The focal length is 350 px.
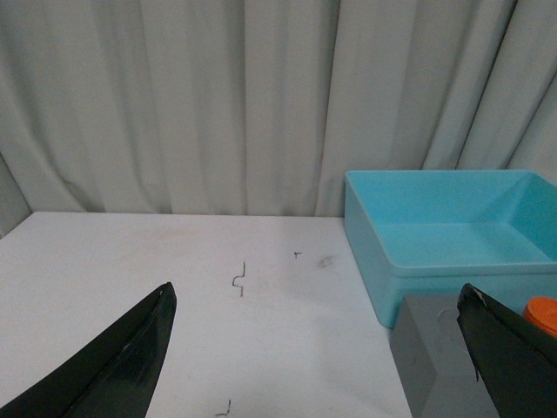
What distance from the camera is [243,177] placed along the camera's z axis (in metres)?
0.58

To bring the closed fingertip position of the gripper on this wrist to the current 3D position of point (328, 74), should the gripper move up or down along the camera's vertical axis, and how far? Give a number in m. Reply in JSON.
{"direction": "up", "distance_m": 0.217}

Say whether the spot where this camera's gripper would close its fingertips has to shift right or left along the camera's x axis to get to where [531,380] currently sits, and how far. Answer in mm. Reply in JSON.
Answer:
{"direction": "right", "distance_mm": 46}

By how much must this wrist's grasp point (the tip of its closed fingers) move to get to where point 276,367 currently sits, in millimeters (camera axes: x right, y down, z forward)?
(-11, 142, 266)

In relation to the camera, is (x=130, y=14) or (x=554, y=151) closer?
(x=130, y=14)

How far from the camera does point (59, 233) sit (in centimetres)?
57.5

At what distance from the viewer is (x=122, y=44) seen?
465 millimetres

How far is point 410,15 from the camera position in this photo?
1.416 ft

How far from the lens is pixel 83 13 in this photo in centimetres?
42.9

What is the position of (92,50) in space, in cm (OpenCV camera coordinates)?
(-24.5, -21.5, 45.4)

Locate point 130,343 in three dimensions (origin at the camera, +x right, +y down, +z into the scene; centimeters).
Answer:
(-3.2, 2.8, 7.5)

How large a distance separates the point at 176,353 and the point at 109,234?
0.920ft

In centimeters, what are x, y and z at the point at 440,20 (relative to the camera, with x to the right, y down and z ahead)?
(21.2, -25.2, 44.9)

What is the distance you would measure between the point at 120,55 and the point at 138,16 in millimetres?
57

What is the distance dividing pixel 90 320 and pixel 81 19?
1.233ft

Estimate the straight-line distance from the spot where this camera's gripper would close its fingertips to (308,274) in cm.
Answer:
39.7

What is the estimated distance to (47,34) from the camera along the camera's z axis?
455mm

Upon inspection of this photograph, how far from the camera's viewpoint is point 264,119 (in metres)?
0.51

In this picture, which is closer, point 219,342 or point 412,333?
point 412,333

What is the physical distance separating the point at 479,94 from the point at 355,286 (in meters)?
0.33

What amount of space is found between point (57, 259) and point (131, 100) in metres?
0.26

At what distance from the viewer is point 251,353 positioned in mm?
383

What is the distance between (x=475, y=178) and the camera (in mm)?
561

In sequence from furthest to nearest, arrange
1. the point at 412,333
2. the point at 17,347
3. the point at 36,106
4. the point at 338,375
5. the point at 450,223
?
the point at 450,223
the point at 36,106
the point at 17,347
the point at 338,375
the point at 412,333

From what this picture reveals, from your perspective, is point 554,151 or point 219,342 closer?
point 219,342

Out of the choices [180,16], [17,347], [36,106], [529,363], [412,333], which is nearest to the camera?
[529,363]

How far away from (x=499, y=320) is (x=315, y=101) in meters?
0.46
